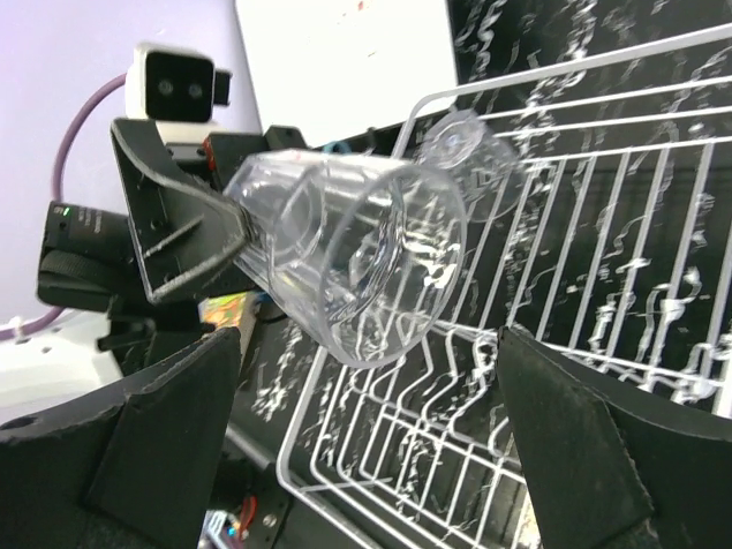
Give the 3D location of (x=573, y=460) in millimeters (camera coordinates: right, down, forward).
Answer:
(42, 38, 90)

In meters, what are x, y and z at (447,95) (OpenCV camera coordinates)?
(0.083, -0.182, 0.459)

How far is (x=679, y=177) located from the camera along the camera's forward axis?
379 millimetres

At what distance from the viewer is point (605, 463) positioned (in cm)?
7.8

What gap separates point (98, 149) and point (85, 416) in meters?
0.75

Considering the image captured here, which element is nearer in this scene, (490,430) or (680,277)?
(680,277)

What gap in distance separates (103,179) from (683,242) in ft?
2.50

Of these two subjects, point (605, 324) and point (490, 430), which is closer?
point (605, 324)

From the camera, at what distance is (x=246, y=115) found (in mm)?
839

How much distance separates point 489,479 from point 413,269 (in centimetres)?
27.4

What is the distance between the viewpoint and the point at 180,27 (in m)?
0.74

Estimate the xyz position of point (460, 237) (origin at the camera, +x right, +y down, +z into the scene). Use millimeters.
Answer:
(42, -17, 200)

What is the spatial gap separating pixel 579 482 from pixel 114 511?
0.09 meters

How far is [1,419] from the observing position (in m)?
0.34

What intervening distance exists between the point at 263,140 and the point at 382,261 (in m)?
0.15

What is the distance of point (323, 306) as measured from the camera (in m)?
0.17

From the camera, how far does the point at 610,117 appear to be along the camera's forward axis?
0.45m

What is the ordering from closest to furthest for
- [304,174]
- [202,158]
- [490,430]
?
[304,174]
[202,158]
[490,430]

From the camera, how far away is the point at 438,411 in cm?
44.9

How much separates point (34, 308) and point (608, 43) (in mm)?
831

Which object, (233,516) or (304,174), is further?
(233,516)

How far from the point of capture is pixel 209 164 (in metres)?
0.28

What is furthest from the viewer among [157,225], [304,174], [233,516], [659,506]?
[233,516]
